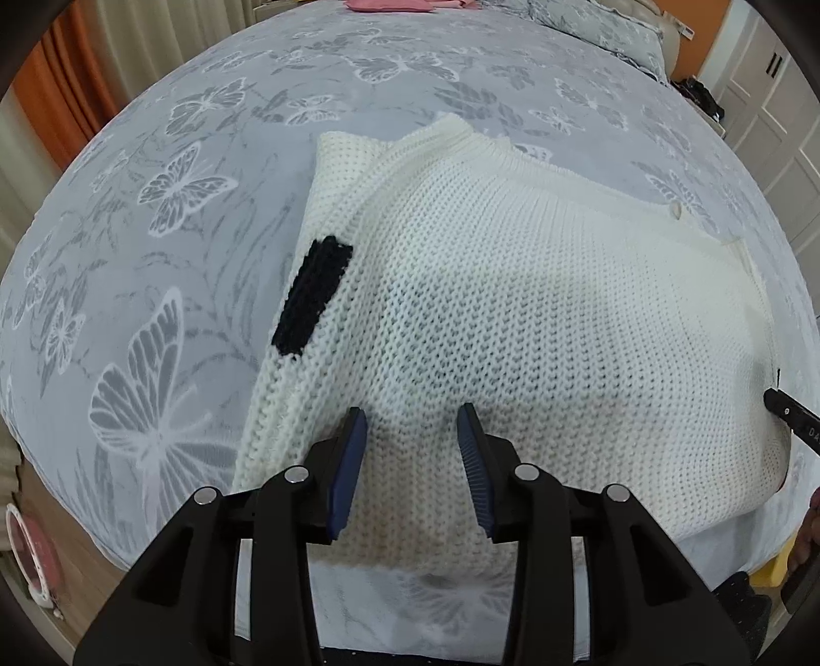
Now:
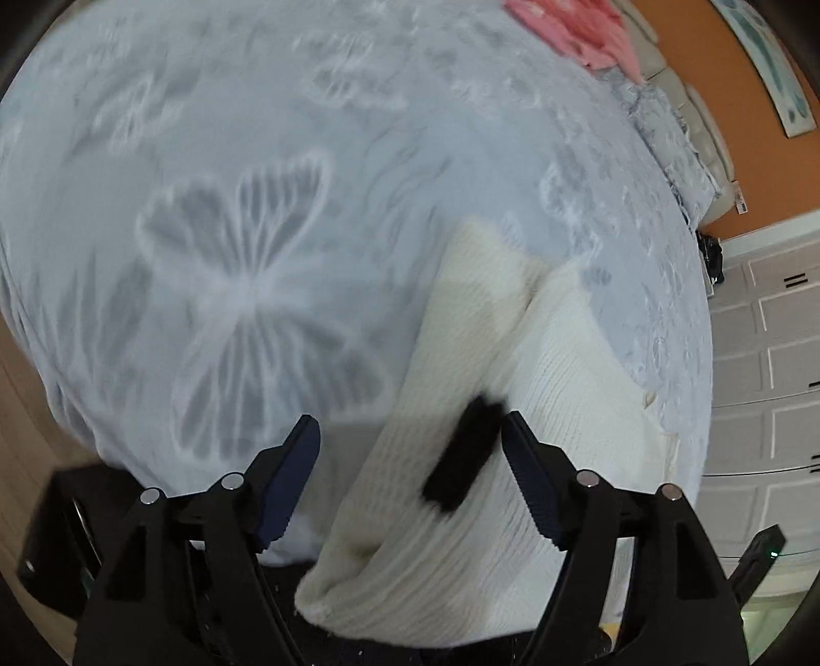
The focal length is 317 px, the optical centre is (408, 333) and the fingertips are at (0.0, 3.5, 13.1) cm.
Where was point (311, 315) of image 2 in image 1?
[201, 438]
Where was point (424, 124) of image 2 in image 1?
[259, 181]
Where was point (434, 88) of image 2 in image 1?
[266, 137]
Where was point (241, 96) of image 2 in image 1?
[115, 280]
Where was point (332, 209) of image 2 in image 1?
[191, 330]
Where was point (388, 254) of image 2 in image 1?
[245, 342]
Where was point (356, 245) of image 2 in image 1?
[216, 351]
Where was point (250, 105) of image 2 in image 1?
[121, 283]
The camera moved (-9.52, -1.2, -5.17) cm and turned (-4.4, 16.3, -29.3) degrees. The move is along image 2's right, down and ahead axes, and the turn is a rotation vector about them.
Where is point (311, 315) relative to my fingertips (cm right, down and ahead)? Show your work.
Same point in image 1: (201, 438)
Lens distortion: too large to triangulate
Depth by eye ≈ 14.2 cm
Right of the camera ≈ -4.5 cm
Down from the camera ≈ -0.8 cm
Offset = (right, down, depth) - fingertips = (-4.5, -0.8, 14.2) - (0.0, 3.5, 13.1) = (-4.5, -4.3, 1.1) cm
Between the fingers? no
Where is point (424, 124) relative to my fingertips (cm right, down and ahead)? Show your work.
Same point in image 1: (259, 181)
Lens distortion: too large to triangulate
Depth by eye ≈ 20.2 cm
Right of the camera ≈ 1.2 cm
Down from the camera ≈ -15.9 cm
Offset = (right, down, depth) - fingertips = (1.2, -15.9, 20.2) - (0.0, 3.5, 13.1) = (1.2, -19.4, 7.1) cm
Between the fingers? no
